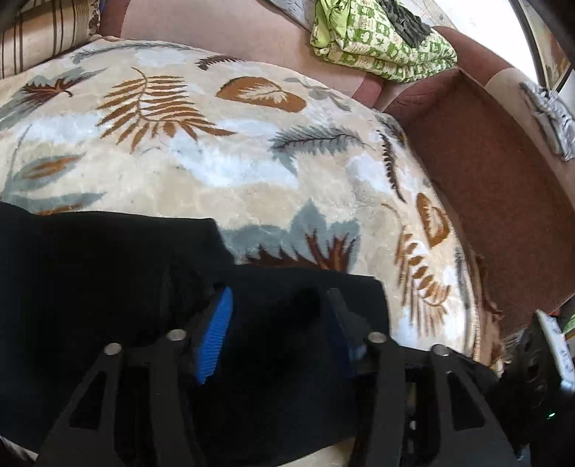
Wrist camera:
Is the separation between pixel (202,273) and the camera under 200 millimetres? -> yes
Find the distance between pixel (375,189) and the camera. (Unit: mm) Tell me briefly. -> Approximately 246 millimetres.
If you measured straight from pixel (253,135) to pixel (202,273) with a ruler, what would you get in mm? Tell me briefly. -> Just about 156 millimetres.
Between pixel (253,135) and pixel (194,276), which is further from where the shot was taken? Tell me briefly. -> Pixel (253,135) is farther.
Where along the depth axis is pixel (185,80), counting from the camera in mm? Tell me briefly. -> Around 219 millimetres.
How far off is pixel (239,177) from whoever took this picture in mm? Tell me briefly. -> That's 176 millimetres.
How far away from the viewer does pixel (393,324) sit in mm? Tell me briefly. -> Its depth is about 180 millimetres.
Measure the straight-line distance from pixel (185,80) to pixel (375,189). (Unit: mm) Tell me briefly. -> Roughly 273 millimetres in a straight line.
